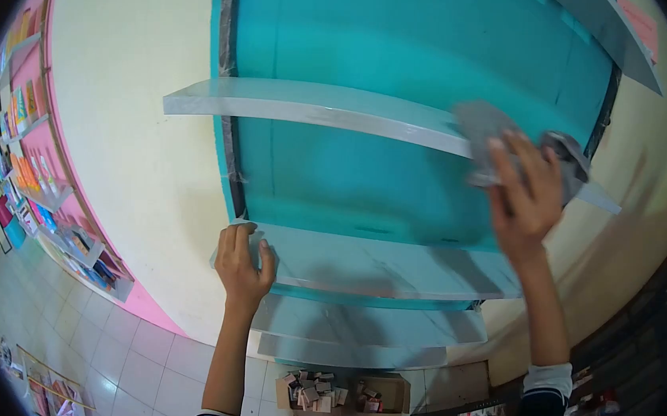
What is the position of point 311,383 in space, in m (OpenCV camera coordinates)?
(-0.107, 0.794, 0.893)

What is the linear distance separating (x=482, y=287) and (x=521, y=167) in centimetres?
26.0

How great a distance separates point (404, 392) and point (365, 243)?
118.4 cm

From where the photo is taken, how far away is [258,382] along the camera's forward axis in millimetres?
1023

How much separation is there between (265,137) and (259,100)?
156 mm

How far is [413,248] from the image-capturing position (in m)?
0.394

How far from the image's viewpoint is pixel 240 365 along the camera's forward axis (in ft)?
0.928

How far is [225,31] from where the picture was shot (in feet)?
0.672

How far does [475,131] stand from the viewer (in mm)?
166

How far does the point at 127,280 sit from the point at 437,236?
1.085m

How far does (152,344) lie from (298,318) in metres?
1.306

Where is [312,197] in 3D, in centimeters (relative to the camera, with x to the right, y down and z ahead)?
(-3.3, -1.7, 38.4)

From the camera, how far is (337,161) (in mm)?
339

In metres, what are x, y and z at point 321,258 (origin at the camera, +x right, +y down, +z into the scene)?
(-0.018, 0.074, 0.351)

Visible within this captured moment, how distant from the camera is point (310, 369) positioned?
3.313ft

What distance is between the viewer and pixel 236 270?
0.274m

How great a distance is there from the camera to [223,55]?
0.736 feet

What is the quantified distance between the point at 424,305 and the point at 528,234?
461 mm
